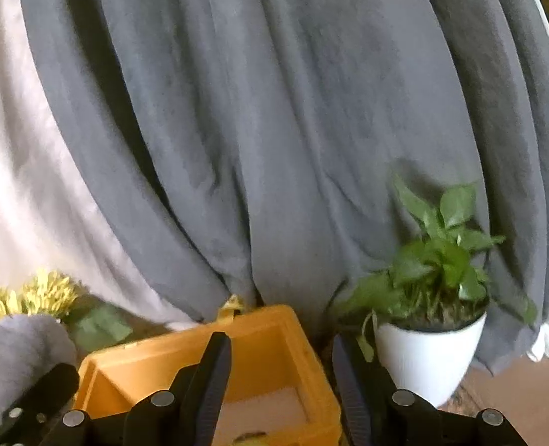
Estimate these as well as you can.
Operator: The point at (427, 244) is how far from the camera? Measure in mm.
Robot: About 257 mm.
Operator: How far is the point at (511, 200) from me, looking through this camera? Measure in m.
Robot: About 0.268 m.
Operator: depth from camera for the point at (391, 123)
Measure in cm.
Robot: About 31.6 cm.
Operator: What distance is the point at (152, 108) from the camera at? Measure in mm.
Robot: About 325 mm.
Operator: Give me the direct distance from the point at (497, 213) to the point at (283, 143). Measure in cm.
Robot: About 26.5 cm.
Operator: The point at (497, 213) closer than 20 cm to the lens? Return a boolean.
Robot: False
